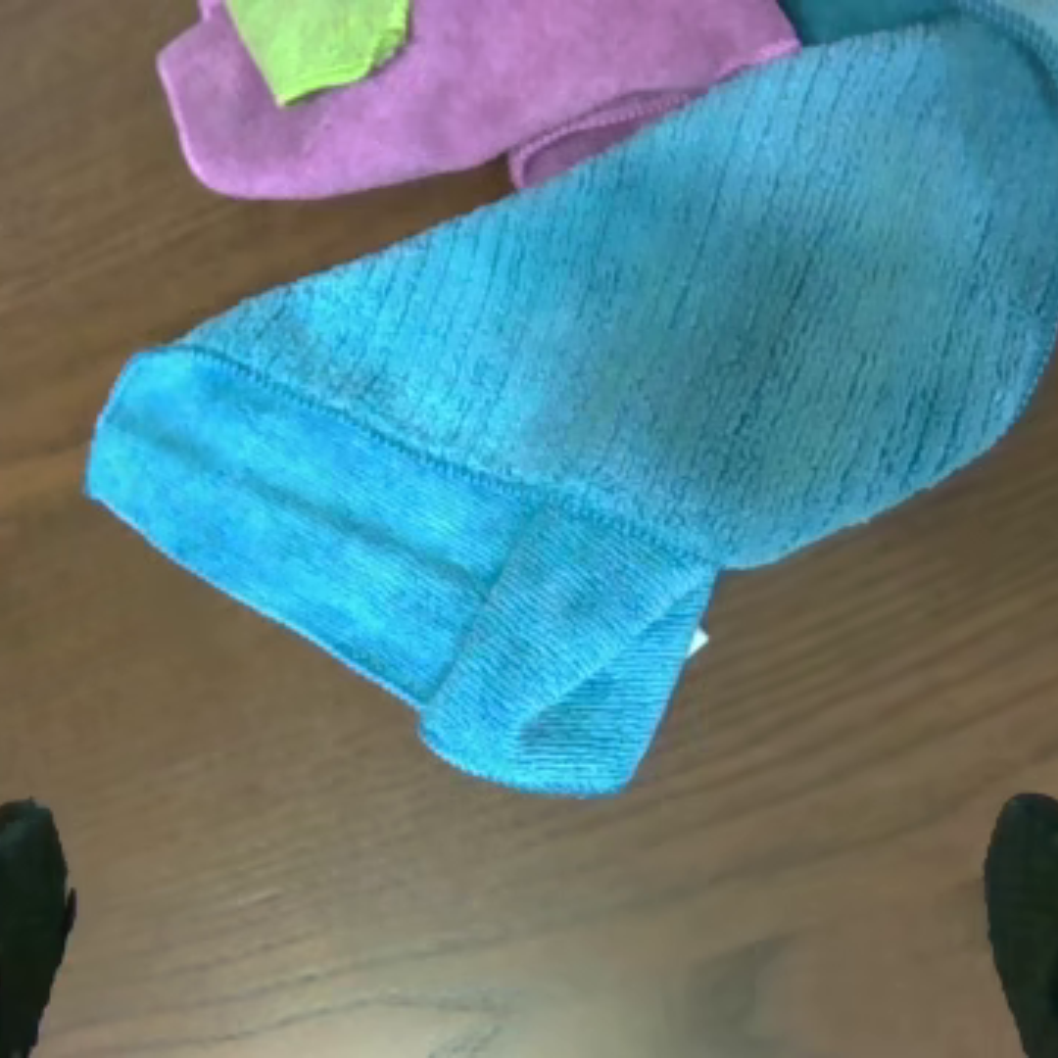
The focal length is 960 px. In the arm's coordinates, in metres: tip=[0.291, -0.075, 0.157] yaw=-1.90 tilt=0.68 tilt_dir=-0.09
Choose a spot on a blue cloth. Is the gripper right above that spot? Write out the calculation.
Blue cloth: pixel (542, 415)
Spot straight below the gripper: (631, 796)
Gap right in the image ≈ -0.021 m
Gap up in the image ≈ 0.102 m
Image right, in the arm's axes = (cos(yaw), sin(yaw)) = (cos(-1.90), sin(-1.90)) = (-0.323, -0.946)
Image up, in the arm's axes = (-sin(yaw), cos(yaw)) = (0.946, -0.323)
Move = gap right · image right + gap up · image up = -0.021 · (-0.323, -0.946) + 0.102 · (0.946, -0.323) = (0.103, -0.013) m
Goal = tip + move = (0.291, -0.075) + (0.103, -0.013) = (0.394, -0.088) m
Length of the move = √(0.103² + (-0.013)²) = 0.104 m
Lined up (within 0.02 m)? 0.104 ≥ 0.02, so no
